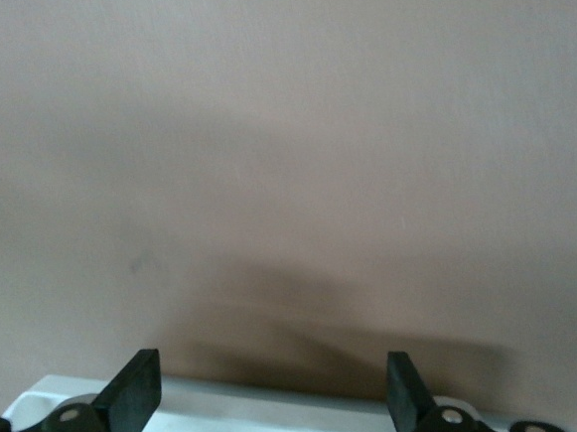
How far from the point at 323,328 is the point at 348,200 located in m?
0.077

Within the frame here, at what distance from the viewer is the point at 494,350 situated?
20.9 centimetres

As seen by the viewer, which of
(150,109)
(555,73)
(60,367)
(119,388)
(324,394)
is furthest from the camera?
(60,367)

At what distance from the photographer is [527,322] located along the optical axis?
0.664 ft

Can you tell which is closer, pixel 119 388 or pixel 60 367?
pixel 119 388

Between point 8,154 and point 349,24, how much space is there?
209 mm

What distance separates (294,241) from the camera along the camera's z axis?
21.5 centimetres

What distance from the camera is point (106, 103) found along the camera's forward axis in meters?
0.216

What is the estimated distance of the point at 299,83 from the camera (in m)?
0.197

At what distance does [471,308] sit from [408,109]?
0.367ft

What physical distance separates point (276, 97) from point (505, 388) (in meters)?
0.207

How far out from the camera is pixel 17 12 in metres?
0.214

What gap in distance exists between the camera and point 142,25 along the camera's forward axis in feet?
0.668

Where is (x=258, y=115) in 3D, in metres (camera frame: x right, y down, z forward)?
(-0.015, -0.052, 0.203)

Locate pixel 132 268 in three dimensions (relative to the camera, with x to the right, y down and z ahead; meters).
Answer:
(-0.095, 0.032, 0.236)

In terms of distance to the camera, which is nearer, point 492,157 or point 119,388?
point 119,388

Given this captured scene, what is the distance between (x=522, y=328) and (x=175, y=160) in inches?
8.35

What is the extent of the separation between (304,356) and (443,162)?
136mm

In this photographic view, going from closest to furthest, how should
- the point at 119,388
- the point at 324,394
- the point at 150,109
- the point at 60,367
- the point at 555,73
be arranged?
the point at 119,388 → the point at 555,73 → the point at 150,109 → the point at 324,394 → the point at 60,367

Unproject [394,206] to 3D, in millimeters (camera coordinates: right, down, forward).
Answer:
(56, -5, 201)

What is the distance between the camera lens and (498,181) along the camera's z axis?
19.0 centimetres

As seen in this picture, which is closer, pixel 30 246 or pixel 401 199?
pixel 401 199

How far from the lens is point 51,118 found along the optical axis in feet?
0.733
